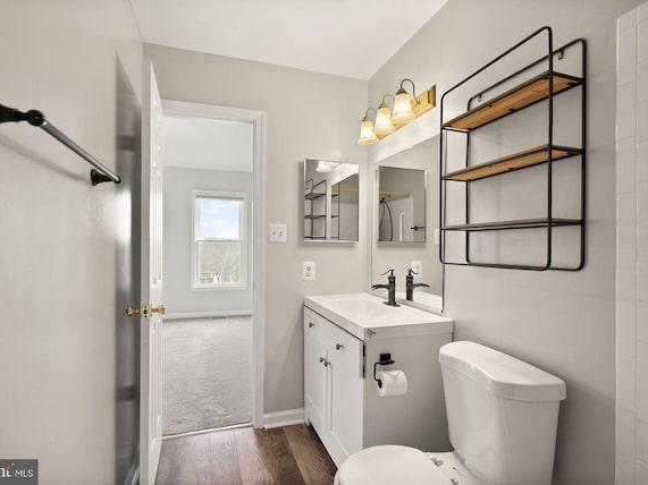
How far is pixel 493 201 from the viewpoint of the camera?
1.47 metres

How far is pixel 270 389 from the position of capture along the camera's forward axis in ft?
7.74

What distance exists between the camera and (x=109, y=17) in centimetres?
141

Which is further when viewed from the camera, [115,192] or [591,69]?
[115,192]

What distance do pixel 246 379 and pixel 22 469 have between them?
99.5 inches

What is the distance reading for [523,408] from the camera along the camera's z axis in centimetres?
109

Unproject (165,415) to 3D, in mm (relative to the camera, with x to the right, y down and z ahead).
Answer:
(-1123, 1223, 2475)

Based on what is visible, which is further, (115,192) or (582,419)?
(115,192)

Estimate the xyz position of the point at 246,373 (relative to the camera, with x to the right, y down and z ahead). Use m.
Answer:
(-0.72, 1.23, 3.28)

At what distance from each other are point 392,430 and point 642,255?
3.77ft

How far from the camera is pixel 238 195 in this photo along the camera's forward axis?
5.81 meters

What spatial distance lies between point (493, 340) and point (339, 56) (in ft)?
6.26

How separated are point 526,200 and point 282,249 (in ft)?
4.92

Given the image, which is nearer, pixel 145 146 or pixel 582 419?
pixel 582 419

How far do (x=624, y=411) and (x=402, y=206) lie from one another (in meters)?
1.42

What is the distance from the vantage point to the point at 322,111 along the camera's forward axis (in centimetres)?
249

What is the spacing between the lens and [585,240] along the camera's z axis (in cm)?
112

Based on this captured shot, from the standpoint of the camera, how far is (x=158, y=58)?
7.14ft

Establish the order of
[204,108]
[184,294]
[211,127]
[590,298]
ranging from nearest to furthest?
[590,298] < [204,108] < [211,127] < [184,294]

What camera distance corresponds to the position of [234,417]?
2452 mm

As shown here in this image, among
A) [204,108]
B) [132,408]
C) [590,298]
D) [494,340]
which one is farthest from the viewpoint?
[204,108]

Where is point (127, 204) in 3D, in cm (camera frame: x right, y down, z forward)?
(-99, -19, 177)

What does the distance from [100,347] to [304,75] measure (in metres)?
2.06
